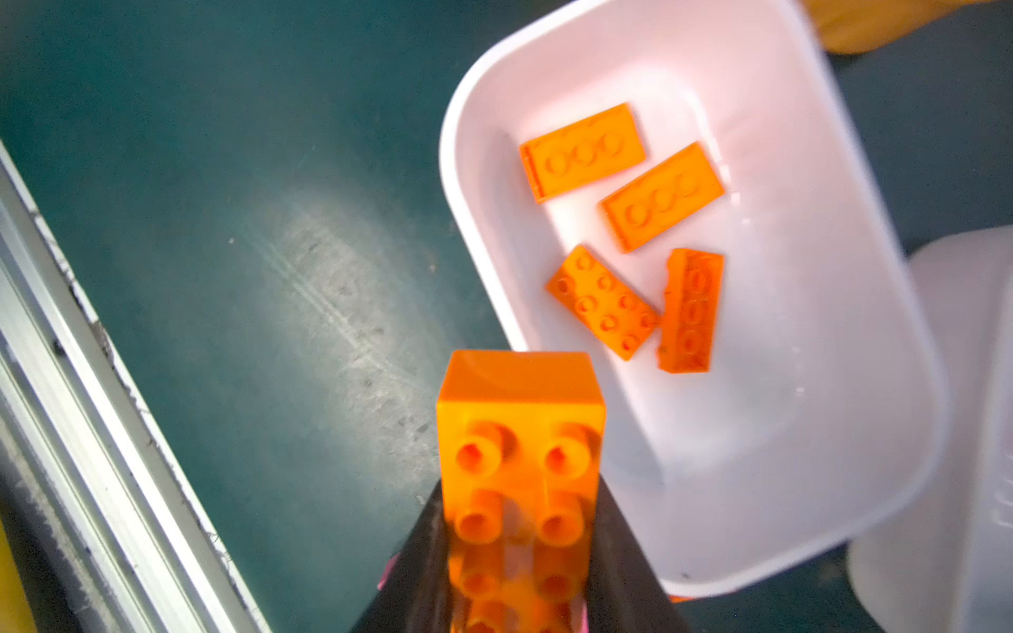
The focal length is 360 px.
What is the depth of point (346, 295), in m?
0.218
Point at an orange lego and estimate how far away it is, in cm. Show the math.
Location: (592, 148)
Endpoints: (527, 174), (636, 131)
Size in pixels = sqrt((636 - 527)^2 + (174 - 131)^2) = 117 px
Actual size ≈ 6.5 cm
Depth = focal length * actual size / size in pixels = 360 * 6.5 / 117 = 20.0 cm
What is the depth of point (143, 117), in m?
0.215
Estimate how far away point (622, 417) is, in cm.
22.1
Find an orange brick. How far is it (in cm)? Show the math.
Location: (694, 269)
Endpoints: (665, 309), (716, 315)
Size in pixels = sqrt((716 - 665)^2 + (315 - 309)^2) = 51 px
Actual size ≈ 3.0 cm
Depth = focal length * actual size / size in pixels = 360 * 3.0 / 51 = 21.2 cm
